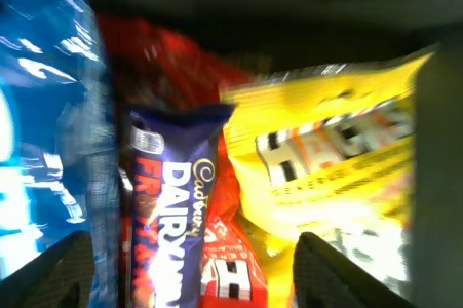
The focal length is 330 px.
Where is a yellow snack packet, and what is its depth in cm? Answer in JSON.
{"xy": [318, 130], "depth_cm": 14.7}
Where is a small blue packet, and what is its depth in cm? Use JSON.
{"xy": [40, 74], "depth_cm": 10.0}
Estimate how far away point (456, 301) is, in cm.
14.3
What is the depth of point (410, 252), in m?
0.157
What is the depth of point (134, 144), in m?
0.123
